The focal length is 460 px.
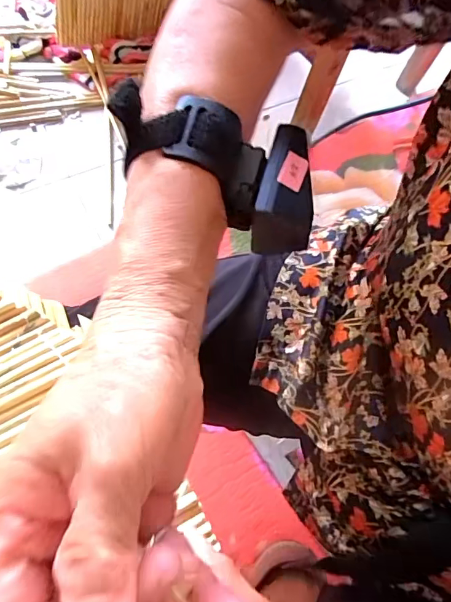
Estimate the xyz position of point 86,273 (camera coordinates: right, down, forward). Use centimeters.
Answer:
(-22.0, -4.1, 68.9)

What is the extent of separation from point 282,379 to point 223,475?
11.50 inches

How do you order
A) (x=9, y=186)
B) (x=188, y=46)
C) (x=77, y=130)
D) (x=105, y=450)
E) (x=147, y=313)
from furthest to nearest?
(x=77, y=130)
(x=9, y=186)
(x=188, y=46)
(x=147, y=313)
(x=105, y=450)

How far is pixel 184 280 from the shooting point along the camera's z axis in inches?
8.00

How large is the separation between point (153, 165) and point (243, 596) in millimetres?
231

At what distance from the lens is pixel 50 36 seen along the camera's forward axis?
88.6 centimetres

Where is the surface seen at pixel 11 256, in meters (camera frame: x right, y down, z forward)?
(-0.374, -0.076, 0.756)

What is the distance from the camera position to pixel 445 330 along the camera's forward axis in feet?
0.777

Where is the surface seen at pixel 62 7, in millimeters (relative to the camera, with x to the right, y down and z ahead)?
(-296, -524, 793)

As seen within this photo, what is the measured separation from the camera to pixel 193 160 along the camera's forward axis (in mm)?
217

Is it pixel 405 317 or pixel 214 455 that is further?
pixel 214 455

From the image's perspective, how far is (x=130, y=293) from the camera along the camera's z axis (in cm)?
18.7

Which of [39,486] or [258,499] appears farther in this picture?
[258,499]

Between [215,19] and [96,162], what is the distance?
2.015 feet

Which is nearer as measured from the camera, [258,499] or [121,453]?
[121,453]

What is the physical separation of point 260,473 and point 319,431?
0.330m

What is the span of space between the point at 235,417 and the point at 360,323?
170 millimetres

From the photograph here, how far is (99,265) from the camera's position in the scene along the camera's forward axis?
2.291 ft

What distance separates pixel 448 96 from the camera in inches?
9.35

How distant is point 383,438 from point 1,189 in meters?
0.721

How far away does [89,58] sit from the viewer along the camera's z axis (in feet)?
2.943

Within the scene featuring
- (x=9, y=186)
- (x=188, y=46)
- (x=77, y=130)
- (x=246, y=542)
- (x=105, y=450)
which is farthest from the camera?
(x=77, y=130)

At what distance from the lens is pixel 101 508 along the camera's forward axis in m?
0.143
